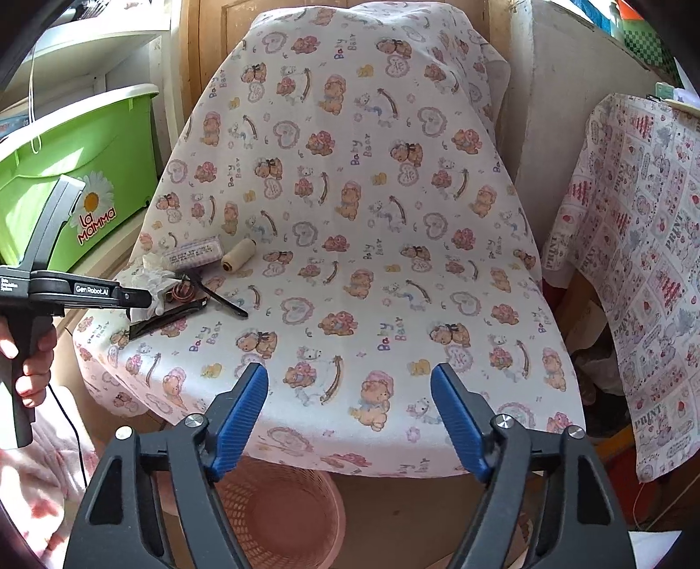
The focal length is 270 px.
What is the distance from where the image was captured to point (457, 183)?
28.7cm

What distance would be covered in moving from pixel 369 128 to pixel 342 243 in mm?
148

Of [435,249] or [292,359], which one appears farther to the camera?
[435,249]

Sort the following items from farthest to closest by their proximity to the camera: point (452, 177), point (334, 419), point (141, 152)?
1. point (141, 152)
2. point (452, 177)
3. point (334, 419)

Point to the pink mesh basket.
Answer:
[280,512]

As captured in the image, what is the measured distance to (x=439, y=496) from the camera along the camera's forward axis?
423mm

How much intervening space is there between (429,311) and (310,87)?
27.8cm

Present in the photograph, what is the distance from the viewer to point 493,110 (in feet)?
1.148

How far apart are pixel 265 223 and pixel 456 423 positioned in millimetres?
331

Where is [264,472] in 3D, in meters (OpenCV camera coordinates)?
(-0.160, 0.334, 0.408)

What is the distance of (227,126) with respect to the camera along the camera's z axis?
0.274 m

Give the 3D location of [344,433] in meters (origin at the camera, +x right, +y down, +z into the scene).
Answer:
(-0.003, 0.092, 0.162)

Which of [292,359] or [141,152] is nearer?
[292,359]

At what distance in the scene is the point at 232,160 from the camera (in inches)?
11.78

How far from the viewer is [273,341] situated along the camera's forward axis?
22.2 cm

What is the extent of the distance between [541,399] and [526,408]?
1.9 centimetres

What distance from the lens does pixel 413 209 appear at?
0.318 metres

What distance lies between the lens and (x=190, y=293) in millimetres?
261
